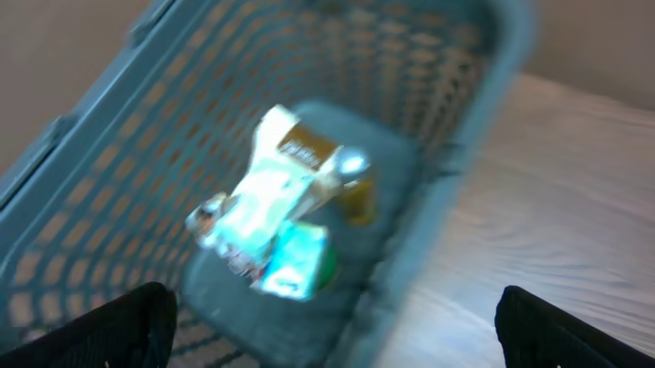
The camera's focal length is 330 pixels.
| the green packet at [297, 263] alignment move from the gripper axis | Left by 0.03 meters, down by 0.14 meters |
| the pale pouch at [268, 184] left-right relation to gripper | Left |
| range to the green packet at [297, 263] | 0.32 meters |
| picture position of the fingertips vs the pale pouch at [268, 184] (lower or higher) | Lower |
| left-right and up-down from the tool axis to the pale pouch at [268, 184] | Left by 0.08 meters, down by 0.12 meters |
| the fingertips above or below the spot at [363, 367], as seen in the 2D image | Above |
